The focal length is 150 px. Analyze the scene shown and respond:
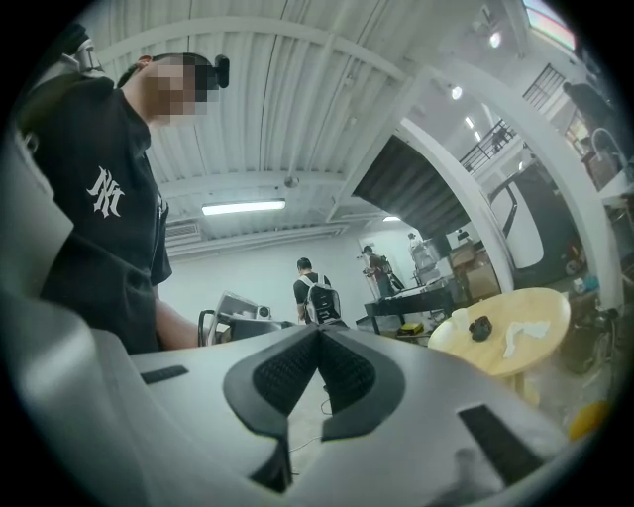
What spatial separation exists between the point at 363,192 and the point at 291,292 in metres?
2.35

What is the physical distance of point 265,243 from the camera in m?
3.02

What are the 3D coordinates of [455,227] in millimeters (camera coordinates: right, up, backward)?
(1774, 322, -1521)

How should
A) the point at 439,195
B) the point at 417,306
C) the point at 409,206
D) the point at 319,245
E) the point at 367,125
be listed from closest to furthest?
the point at 417,306 → the point at 367,125 → the point at 439,195 → the point at 409,206 → the point at 319,245

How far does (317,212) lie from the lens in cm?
306.4

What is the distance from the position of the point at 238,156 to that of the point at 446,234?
280.5 centimetres

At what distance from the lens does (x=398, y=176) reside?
217.0 centimetres

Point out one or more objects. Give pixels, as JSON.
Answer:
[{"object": "table", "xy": [540, 302]}]

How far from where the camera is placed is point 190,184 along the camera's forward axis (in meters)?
1.33

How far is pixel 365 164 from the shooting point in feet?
5.95

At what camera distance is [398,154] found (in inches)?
72.54

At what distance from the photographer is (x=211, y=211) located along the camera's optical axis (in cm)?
156.5

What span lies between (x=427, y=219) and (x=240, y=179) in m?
3.53

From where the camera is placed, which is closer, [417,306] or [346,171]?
[417,306]

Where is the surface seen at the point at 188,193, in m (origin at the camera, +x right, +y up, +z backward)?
(-1.480, 0.676, -1.351)

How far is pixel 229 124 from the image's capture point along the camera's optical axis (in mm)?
1058

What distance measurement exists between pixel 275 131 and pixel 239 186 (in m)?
0.77

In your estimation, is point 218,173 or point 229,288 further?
point 229,288
